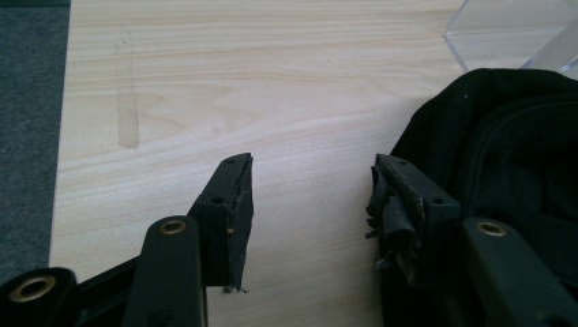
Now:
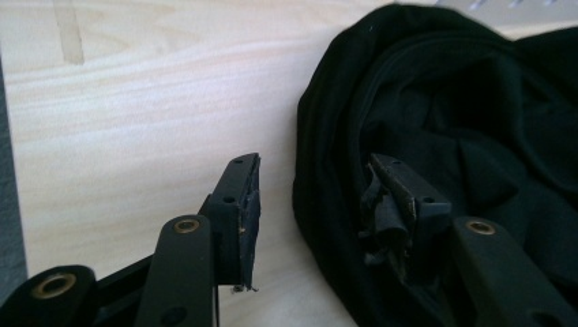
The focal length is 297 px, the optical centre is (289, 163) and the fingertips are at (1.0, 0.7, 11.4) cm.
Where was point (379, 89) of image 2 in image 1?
[483, 164]
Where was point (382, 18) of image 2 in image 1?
[474, 84]
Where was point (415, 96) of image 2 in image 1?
[520, 174]
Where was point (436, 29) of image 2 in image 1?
[535, 94]
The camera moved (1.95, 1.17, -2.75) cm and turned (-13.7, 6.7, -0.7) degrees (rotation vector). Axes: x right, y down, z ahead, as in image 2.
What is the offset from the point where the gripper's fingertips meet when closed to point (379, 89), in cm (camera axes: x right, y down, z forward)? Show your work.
In image 1: (483, 164)
Lens distortion: small
Without the rotation = (483, 164) rotated by (13.7, -6.7, 0.7) degrees = (441, 96)
Shift in x = 441 − 379 = 62 px
Pixels from centre = 441 − 289 = 152 px
Depth = (focal length × move right − pixels from centre × move ahead) ÷ shift = (297 × 1.95 − 152 × (-2.75)) ÷ 62 = (579.15 − (-418)) ÷ 62 = 997.15 ÷ 62 = 16.1 cm
Right of the camera = (x − centre x) × depth ÷ focal length = (379 − 289) × 16.1 ÷ 297 = 4.9 cm
Down from the camera = (y − centre y) × depth ÷ focal length = (89 − 163) × 16.1 ÷ 297 = -4.0 cm
Offset = (right, down, depth) − fingertips = (4.9, -4.0, 16.1) − (1.0, 0.7, 11.4) = (3.9, -4.7, 4.7) cm
Between the fingers? no
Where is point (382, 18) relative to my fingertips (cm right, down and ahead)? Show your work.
In image 1: (474, 84)
Lens distortion: small
Without the rotation = (474, 84) rotated by (13.7, -6.7, 0.7) degrees = (445, 12)
Shift in x = 445 − 382 = 63 px
Pixels from centre = 445 − 289 = 156 px
Depth = (focal length × move right − pixels from centre × move ahead) ÷ shift = (297 × 1.95 − 156 × (-2.75)) ÷ 63 = (579.15 − (-429)) ÷ 63 = 1008.15 ÷ 63 = 16.0 cm
Right of the camera = (x − centre x) × depth ÷ focal length = (382 − 289) × 16.0 ÷ 297 = 5.0 cm
Down from the camera = (y − centre y) × depth ÷ focal length = (18 − 163) × 16.0 ÷ 297 = -7.8 cm
Offset = (right, down, depth) − fingertips = (5.0, -7.8, 16.0) − (1.0, 0.7, 11.4) = (4.0, -8.5, 4.6) cm
Between the fingers? no
